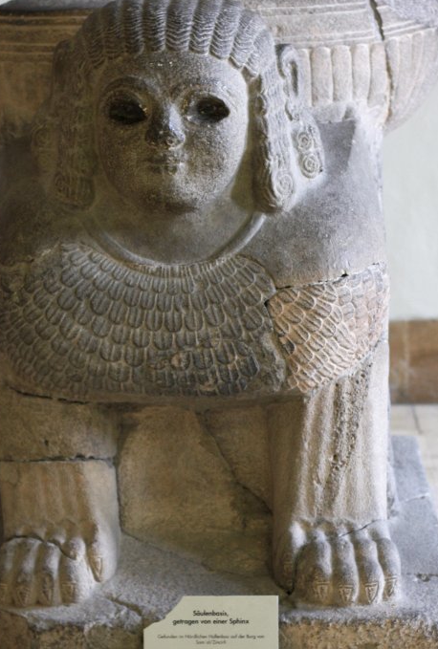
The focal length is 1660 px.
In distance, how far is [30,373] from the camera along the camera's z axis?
8.55 feet

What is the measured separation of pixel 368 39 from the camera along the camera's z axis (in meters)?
2.72

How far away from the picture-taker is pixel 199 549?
284 cm

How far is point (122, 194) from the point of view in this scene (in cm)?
258

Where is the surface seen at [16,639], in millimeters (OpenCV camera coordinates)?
(-322, 502, 2627)

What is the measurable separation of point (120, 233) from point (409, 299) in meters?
2.07

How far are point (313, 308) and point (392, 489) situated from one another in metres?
0.60

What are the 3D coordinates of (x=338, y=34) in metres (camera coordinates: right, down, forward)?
(0.19, -0.46, 2.68)

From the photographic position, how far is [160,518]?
2885 millimetres

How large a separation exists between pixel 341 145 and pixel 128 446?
0.63 m

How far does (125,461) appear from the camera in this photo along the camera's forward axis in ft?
9.30

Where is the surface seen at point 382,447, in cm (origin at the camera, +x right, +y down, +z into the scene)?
(27, 20, 274)

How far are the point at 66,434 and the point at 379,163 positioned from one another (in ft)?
2.33

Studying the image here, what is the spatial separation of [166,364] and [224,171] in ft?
1.00

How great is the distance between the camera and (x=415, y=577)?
2736 millimetres

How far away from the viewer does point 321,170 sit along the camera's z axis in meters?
2.63

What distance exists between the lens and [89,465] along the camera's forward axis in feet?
8.91

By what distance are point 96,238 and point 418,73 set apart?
0.66m
